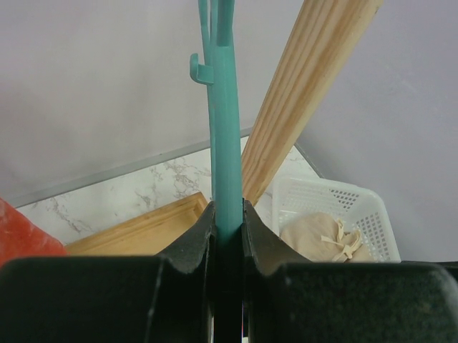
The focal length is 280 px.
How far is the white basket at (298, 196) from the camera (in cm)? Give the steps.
True span ~ 26.6 cm
Opposite edges: (273, 198), (391, 229)
Span in the image = sqrt((391 - 273)**2 + (229 - 198)**2) = 122 px
Depth = focal length * true span / span in the image = 280 * 26.6 / 122 = 61.0 cm
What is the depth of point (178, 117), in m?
0.657
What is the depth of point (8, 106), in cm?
43.4
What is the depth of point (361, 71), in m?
0.633
